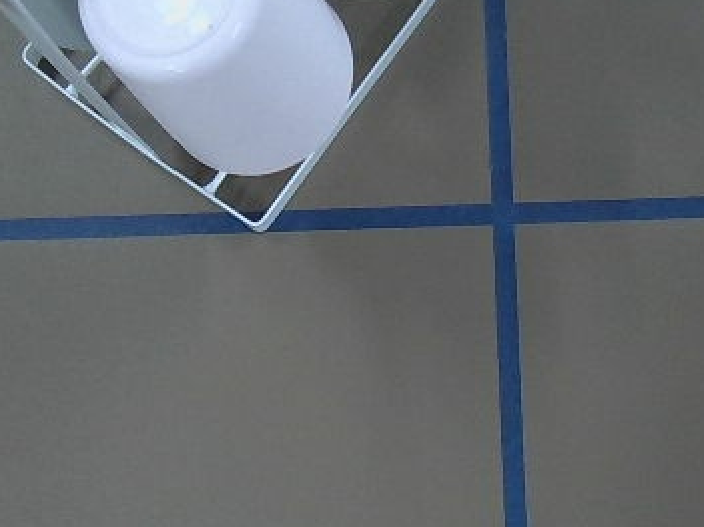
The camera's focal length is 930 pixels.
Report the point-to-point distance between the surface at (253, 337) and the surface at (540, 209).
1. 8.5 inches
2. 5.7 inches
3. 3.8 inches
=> 2.
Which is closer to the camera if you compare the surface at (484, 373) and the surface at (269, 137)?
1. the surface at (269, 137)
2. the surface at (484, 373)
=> 1.
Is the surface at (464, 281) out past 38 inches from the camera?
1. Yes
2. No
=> 2.
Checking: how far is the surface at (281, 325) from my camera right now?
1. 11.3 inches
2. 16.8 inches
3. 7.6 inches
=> 2.
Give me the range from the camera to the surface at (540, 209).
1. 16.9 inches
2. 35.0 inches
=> 1.
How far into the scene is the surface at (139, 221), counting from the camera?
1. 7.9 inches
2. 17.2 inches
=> 2.
